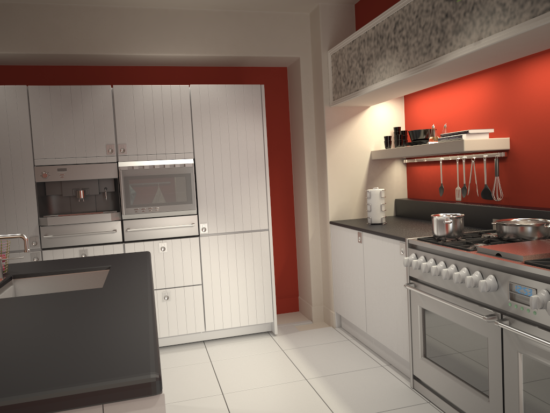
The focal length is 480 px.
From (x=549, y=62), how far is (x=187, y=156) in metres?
2.73

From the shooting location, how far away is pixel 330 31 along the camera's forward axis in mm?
4372

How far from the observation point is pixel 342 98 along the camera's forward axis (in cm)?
415

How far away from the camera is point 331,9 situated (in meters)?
4.36

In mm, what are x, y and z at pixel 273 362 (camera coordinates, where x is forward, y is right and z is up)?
(3766, -15, -1252)

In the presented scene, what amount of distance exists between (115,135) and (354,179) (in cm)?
218

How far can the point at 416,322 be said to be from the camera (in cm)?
309

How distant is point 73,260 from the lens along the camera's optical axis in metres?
2.86

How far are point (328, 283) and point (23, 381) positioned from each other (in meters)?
3.65

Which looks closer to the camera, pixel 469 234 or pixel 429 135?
pixel 469 234

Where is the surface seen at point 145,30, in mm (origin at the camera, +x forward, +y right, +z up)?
(4204, -1145, 1528)

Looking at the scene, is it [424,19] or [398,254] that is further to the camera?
[398,254]

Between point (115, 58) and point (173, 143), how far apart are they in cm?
102

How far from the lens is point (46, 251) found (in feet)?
12.5

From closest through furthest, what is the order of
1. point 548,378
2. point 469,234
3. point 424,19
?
point 548,378 → point 424,19 → point 469,234

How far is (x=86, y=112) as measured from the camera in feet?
12.6

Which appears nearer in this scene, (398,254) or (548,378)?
(548,378)

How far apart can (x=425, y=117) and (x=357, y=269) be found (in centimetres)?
151

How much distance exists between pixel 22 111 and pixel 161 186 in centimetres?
120

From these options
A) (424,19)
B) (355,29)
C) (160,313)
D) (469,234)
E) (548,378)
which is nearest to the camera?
(548,378)

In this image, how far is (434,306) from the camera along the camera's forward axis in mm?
2884

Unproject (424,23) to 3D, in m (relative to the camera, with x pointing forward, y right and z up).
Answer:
(2.91, 0.91, 1.10)

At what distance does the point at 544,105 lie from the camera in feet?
9.88
